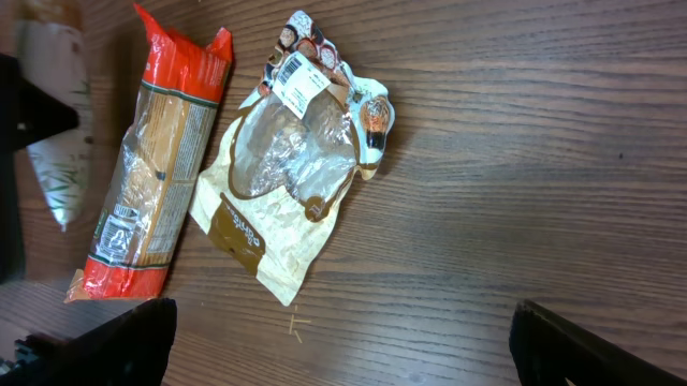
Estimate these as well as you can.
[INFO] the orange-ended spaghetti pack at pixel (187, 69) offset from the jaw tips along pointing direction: 24 centimetres
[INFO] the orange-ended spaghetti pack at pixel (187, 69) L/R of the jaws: left
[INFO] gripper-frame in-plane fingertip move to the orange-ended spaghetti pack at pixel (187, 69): 13 centimetres to the left and 4 centimetres up
